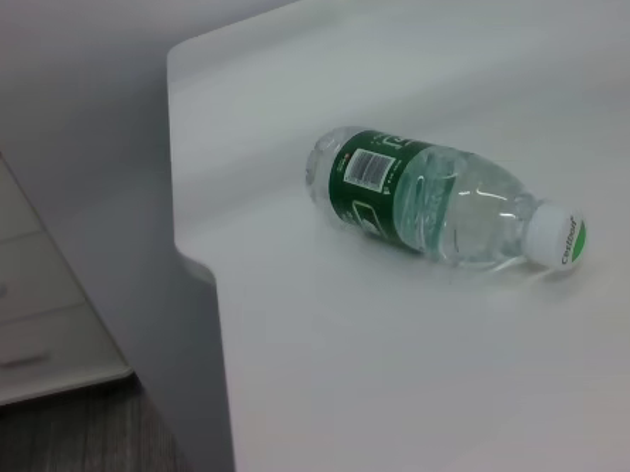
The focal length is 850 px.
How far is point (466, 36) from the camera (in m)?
0.74
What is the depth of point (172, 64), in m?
0.86
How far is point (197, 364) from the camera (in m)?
1.11
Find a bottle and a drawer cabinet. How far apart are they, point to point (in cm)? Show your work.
Bottle: pixel (438, 204), depth ≈ 45.5 cm
Drawer cabinet: pixel (7, 309), depth ≈ 147.5 cm
Difference in the image plane ≈ 74.6 cm
Depth difference = 147.5 - 45.5 = 102.0 cm
Distance = √(difference in the image plane² + depth difference²) = √(74.6² + 102.0²) = 126.4 cm
